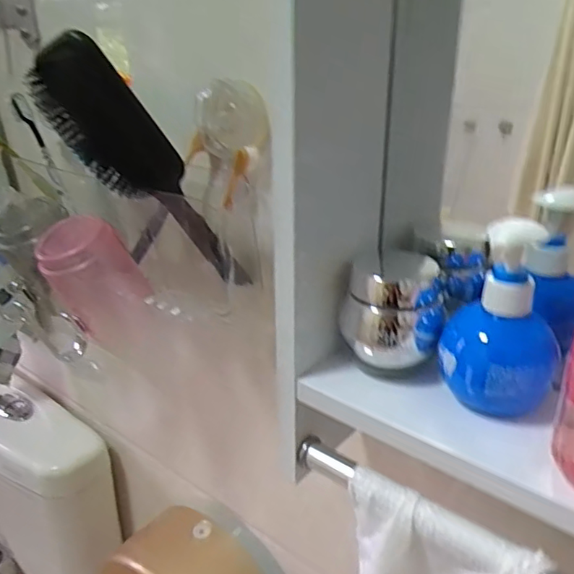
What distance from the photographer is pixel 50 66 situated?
409 millimetres

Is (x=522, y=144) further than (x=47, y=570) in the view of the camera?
Yes

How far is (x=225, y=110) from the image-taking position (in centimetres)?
46.7

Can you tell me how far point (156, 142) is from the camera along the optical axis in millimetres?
431

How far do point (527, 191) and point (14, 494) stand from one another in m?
1.671

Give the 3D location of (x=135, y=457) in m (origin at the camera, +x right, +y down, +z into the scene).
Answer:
(-0.229, 0.259, 0.851)

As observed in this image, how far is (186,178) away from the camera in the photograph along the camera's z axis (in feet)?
1.718

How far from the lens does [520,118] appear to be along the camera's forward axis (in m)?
1.911

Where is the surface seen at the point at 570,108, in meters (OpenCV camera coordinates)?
(0.838, -0.529, 1.662)

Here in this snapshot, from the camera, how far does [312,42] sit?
30.9 cm

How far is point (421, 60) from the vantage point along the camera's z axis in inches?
15.84

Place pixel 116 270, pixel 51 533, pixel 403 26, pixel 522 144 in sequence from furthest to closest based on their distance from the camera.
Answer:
1. pixel 522 144
2. pixel 51 533
3. pixel 116 270
4. pixel 403 26

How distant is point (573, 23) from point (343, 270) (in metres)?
1.603

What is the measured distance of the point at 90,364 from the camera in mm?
1000

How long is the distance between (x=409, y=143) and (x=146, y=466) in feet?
2.123

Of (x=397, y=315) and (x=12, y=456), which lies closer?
(x=397, y=315)

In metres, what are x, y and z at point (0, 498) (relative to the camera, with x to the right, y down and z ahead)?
(-0.670, 0.495, 1.315)

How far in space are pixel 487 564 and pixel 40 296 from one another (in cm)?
50.6

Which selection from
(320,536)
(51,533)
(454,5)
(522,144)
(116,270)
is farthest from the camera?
(522,144)

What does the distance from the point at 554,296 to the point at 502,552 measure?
168 mm

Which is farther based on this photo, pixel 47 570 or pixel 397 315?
pixel 47 570

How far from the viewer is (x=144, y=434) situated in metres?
0.813

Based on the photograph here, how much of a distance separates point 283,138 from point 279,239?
62mm
